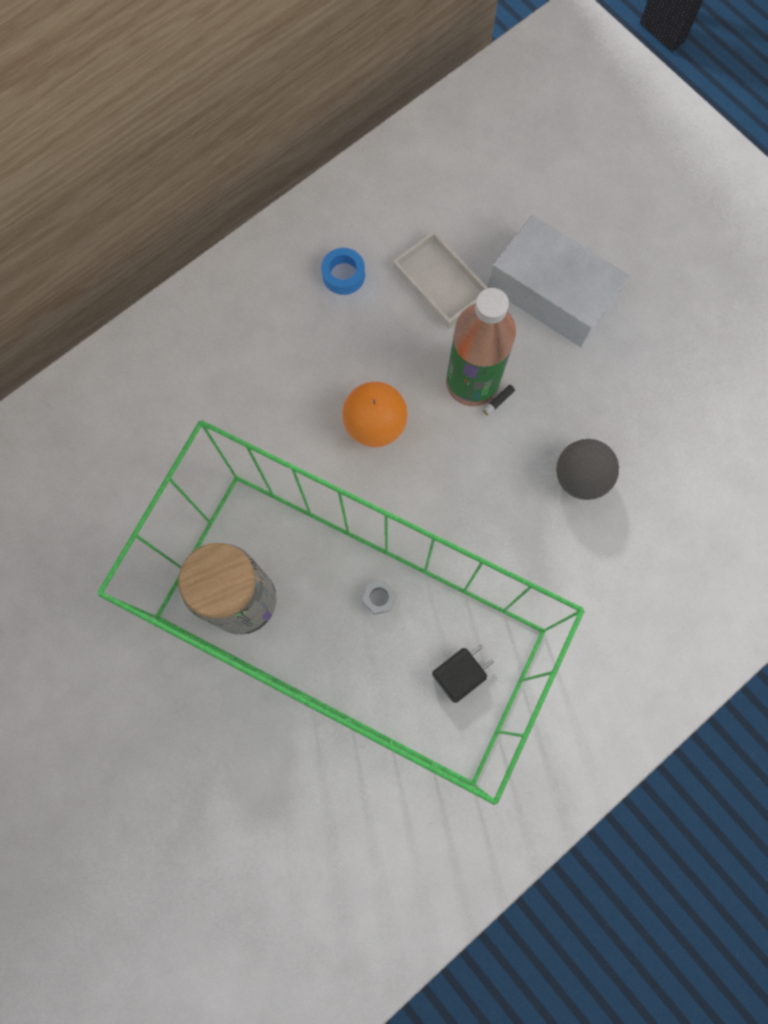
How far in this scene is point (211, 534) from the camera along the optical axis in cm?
91.9

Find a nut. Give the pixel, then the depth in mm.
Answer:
[379,586], 887 mm

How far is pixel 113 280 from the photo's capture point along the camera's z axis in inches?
45.47

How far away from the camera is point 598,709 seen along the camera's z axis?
34.34 inches

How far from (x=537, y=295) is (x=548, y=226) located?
0.283ft

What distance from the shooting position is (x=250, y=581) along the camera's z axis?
0.76m

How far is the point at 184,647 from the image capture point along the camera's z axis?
2.918 ft

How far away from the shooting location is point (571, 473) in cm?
87.6

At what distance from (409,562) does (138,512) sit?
0.31 meters

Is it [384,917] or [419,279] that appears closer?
[384,917]

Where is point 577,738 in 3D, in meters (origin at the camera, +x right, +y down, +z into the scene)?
(0.202, 0.236, 0.865)

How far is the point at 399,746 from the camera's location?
2.818 ft

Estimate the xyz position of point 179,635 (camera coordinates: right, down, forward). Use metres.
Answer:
(-0.174, 0.105, 0.705)

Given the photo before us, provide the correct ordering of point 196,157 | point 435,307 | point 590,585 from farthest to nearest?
point 196,157 → point 435,307 → point 590,585

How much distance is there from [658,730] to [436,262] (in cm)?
58.7

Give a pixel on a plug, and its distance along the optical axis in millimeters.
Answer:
(461, 674), 856 millimeters

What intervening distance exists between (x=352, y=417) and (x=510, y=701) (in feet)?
1.13

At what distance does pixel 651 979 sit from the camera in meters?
1.47

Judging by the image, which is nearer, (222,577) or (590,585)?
(222,577)
